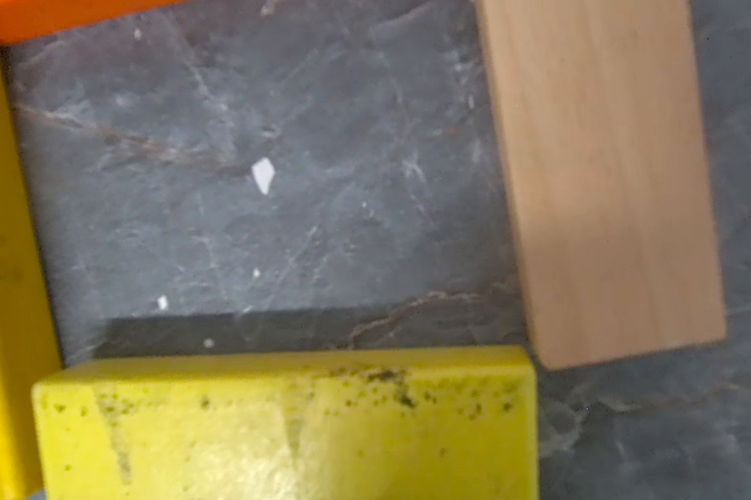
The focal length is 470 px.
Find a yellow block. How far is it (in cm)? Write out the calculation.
Pixel: (285, 445)
Edges: (39, 454), (537, 444)
Apparent size = √((537 - 39)² + (454 - 444)²) = 498 px
True size ≈ 8.7 cm
Distance = focal length × true size / apparent size = 470 × 8.7 / 498 = 8.2 cm
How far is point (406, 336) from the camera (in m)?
0.09
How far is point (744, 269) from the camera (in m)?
0.09
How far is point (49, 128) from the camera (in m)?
0.09
